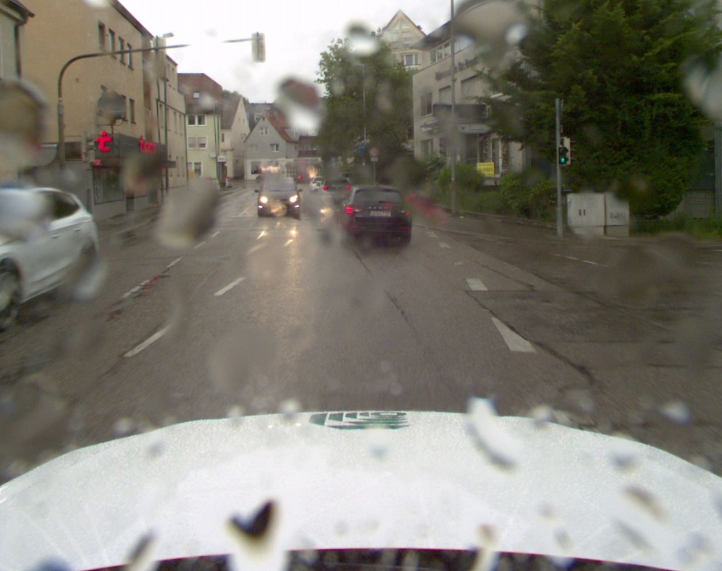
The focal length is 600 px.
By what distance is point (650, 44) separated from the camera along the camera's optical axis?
1808 centimetres

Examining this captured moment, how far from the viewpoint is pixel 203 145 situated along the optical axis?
74715 mm

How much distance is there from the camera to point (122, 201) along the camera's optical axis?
2696 centimetres

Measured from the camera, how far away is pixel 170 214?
26.9m

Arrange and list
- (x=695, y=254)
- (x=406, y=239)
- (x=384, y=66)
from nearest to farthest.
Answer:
(x=406, y=239), (x=695, y=254), (x=384, y=66)

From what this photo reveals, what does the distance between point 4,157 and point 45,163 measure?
24.5ft

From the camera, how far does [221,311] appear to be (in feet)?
23.6

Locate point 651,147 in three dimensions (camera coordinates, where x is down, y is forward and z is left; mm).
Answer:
(-4577, 19728, -9681)

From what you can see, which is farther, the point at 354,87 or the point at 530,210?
the point at 354,87

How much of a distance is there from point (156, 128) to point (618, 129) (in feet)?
82.7

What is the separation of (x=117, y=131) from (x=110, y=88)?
77.9 inches

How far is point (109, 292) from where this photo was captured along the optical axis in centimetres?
871

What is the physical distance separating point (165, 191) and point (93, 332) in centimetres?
3131

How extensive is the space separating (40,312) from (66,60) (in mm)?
17727

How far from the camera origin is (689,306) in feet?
27.1

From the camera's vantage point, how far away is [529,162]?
28.7 m

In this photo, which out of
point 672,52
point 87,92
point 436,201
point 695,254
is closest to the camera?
point 695,254

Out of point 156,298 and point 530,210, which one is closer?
point 156,298

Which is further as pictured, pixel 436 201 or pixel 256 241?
pixel 436 201

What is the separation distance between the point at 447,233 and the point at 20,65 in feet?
43.2

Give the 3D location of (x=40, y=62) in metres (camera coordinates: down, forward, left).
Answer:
(-8.39, 21.55, 12.30)

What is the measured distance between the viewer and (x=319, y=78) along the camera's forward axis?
49949 mm

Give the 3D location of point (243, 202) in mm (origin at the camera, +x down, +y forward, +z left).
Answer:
(-4842, 34708, 7000)
